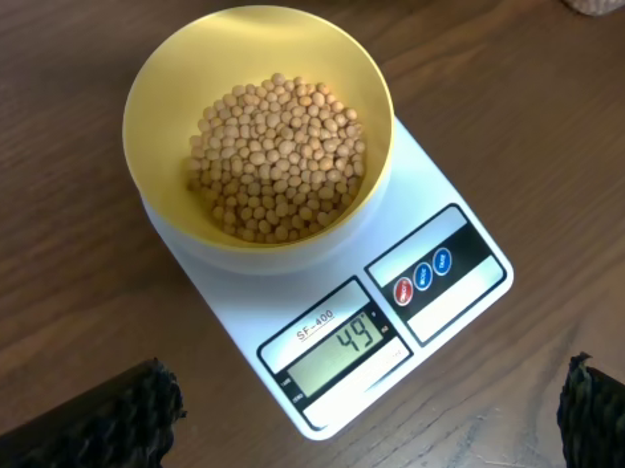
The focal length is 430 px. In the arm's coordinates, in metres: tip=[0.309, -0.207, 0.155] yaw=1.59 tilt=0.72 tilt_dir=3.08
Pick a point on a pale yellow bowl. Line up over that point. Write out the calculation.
Pale yellow bowl: pixel (258, 98)
Spot straight below the gripper: (350, 369)
Error right in the image ≈ -0.054 m
Error up in the image ≈ 0.142 m
Image right, in the arm's axes = (cos(yaw), sin(yaw)) = (cos(1.59), sin(1.59)) = (-0.019, 1.000)
Image up, in the arm's axes = (-sin(yaw), cos(yaw)) = (-1.000, -0.019)
Move = error right * image right + error up * image up = -0.054 * (-0.019, 1.000) + 0.142 * (-1.000, -0.019) = (-0.141, -0.057) m
Goal = tip + move = (0.309, -0.207) + (-0.141, -0.057) = (0.168, -0.264) m
Length of the move = sqrt((-0.141)^2 + (-0.057)^2) = 0.152 m
Lined up before the move (within 0.02 m)? 0.152 >= 0.02, so no
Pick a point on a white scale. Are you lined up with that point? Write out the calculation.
White scale: pixel (343, 330)
Spot straight below the gripper: (350, 369)
Error right in the image ≈ -0.005 m
Error up in the image ≈ 0.020 m
Image right, in the arm's axes = (cos(yaw), sin(yaw)) = (cos(1.59), sin(1.59)) = (-0.019, 1.000)
Image up, in the arm's axes = (-sin(yaw), cos(yaw)) = (-1.000, -0.019)
Move = error right * image right + error up * image up = -0.005 * (-0.019, 1.000) + 0.020 * (-1.000, -0.019) = (-0.020, -0.005) m
Goal = tip + move = (0.309, -0.207) + (-0.020, -0.005) = (0.289, -0.212) m
Length of the move = sqrt((-0.020)^2 + (-0.005)^2) = 0.021 m
Lined up (within 0.02 m)? 0.021 >= 0.02, so no
